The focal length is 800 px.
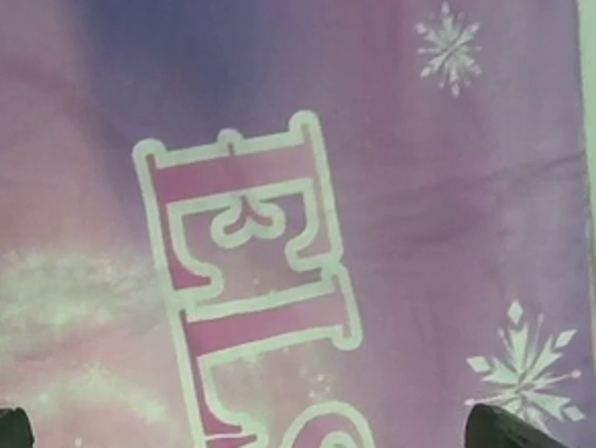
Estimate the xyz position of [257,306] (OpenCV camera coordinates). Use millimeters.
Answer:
(-16, 33, 309)

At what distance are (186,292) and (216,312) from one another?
1.5 cm

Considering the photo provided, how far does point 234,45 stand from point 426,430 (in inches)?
7.06

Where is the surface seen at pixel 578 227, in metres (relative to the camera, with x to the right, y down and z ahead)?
(0.125, 0.002, 0.368)

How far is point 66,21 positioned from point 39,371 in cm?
12.3

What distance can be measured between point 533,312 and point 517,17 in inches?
4.96

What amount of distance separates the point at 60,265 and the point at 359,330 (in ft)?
0.401

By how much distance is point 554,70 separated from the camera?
357mm

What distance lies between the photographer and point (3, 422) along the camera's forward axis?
131 millimetres

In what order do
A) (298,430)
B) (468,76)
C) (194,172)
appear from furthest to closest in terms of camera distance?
(468,76) > (298,430) > (194,172)

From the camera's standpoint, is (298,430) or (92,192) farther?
(298,430)

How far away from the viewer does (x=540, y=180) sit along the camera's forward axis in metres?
0.357

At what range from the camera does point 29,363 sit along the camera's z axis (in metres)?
0.277

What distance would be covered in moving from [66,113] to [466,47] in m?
0.164

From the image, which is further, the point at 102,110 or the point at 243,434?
the point at 243,434

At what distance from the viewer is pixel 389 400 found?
0.335m

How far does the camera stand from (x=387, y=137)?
0.328 metres

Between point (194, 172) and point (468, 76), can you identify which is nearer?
point (194, 172)

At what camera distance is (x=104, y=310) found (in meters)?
0.288

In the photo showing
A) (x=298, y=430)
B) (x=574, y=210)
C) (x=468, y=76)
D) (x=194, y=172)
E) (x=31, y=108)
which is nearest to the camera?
(x=31, y=108)

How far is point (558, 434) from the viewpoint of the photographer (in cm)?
36.8

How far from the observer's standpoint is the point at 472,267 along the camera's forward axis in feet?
1.132

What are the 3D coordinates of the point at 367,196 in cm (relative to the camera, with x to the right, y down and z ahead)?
(2.7, -1.0, 32.7)
